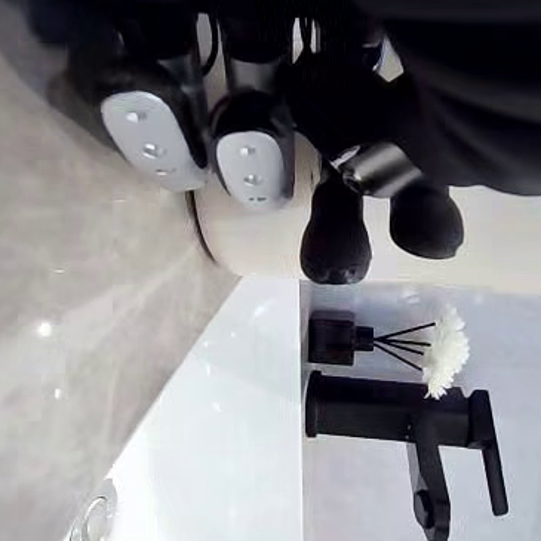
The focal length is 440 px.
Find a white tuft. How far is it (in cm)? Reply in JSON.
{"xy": [439, 359], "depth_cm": 37.2}
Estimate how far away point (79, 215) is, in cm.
8.7
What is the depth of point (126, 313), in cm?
10.9
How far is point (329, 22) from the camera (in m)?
0.08
